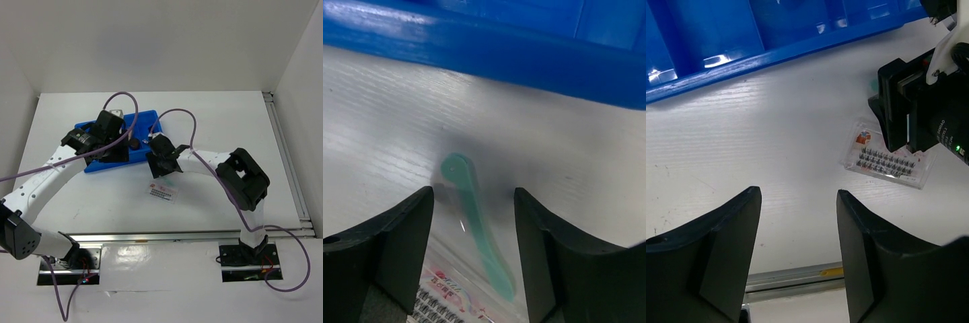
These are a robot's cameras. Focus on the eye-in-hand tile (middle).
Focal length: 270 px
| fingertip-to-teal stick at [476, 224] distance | 0.02 m |
